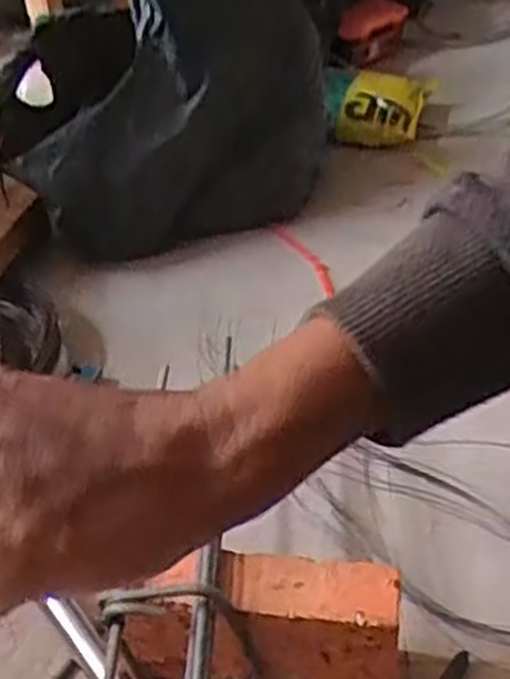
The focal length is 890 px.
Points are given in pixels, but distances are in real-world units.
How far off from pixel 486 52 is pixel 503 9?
0.284 metres

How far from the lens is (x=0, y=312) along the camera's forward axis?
1002mm

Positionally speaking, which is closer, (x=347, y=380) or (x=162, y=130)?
(x=347, y=380)

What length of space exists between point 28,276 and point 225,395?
2.669 ft

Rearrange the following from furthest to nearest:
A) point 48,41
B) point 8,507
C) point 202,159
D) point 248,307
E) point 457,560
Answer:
point 202,159
point 48,41
point 248,307
point 457,560
point 8,507

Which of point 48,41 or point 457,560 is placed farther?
point 48,41

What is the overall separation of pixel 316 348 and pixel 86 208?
868 millimetres

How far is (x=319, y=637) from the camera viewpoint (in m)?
0.574

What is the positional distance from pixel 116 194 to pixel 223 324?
28.8cm

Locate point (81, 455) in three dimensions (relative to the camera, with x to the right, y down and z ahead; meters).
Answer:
(-0.046, 0.031, 0.233)

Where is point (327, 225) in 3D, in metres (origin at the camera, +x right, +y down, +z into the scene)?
(0.088, -0.140, 1.126)

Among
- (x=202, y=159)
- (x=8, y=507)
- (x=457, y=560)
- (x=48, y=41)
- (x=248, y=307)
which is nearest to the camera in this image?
(x=8, y=507)

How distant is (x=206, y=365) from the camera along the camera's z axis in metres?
0.879

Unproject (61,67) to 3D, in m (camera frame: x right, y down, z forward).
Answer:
(-0.221, -0.308, 1.043)

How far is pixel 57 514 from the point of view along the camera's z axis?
228 mm

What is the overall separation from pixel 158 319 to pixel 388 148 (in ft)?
1.472

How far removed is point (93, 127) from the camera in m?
1.052

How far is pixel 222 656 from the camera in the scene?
1.986 ft

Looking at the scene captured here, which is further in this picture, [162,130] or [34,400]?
[162,130]

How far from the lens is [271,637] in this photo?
0.580 meters

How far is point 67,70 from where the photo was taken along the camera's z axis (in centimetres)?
104.3

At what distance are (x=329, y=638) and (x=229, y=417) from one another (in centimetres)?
37.5

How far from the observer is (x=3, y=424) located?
0.235m
